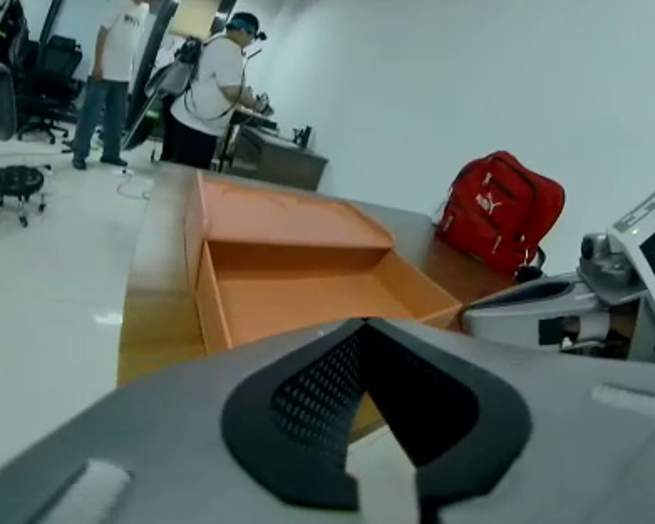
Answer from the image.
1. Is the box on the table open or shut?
Open.
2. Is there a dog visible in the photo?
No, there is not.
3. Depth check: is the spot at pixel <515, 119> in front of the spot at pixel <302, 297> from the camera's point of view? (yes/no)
no
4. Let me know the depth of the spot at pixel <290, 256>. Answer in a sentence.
The spot at pixel <290, 256> appears at a camera distance of 25.9 centimetres.
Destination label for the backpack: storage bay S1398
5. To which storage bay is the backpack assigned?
The backpack is assigned to storage bay S1398.
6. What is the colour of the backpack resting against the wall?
Red.
